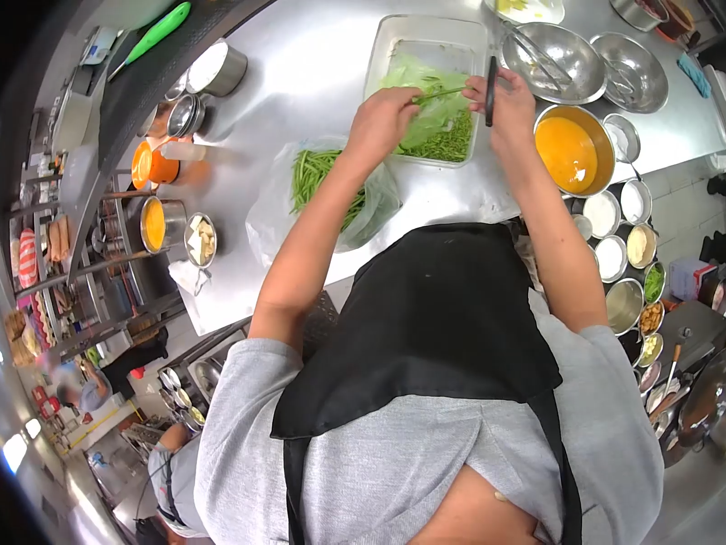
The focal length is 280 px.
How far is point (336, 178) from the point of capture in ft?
1.197

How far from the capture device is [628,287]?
53.9cm

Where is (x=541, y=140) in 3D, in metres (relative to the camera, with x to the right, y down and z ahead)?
(0.365, -0.285, 0.450)

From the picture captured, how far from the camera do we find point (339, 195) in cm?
36.6

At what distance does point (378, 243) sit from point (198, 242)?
58.2cm

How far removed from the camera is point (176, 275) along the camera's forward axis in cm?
89.2

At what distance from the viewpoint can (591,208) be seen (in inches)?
19.18

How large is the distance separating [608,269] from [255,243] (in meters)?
0.863

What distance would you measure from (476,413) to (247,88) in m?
0.968

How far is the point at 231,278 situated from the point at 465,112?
83.6cm

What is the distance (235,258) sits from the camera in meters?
0.838

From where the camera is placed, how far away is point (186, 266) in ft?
2.887

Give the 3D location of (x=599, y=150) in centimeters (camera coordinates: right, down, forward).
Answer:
(49.6, -27.3, 39.4)

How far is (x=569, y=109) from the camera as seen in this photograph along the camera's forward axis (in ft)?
1.362

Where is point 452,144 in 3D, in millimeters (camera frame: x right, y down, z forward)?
(189, -284, 548)

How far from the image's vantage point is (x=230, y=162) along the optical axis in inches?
29.81

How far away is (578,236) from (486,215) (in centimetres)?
29.9

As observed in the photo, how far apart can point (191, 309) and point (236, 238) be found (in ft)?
1.316
